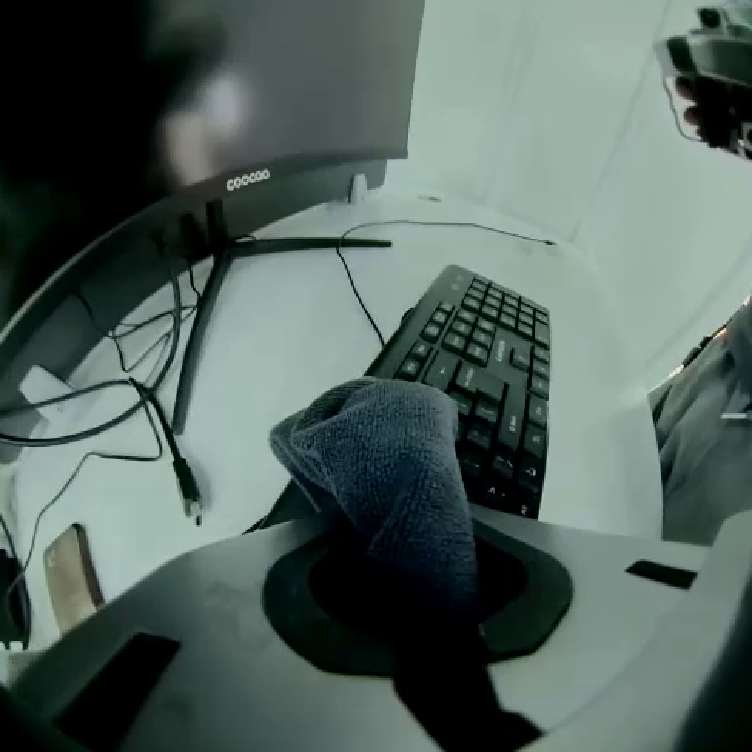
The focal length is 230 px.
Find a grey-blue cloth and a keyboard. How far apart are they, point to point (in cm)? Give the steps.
Grey-blue cloth: pixel (369, 450), depth ≈ 7.6 cm
Keyboard: pixel (472, 339), depth ≈ 18.6 cm
Offset across the image ≈ 9.1 cm
Depth offset = 18.6 - 7.6 = 11.0 cm
Straight-line distance = √(offset across the image² + depth offset²) = √(9.1² + 11.0²) = 14.3 cm
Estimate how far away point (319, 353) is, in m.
0.181
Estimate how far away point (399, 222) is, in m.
0.366
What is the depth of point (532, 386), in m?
0.170
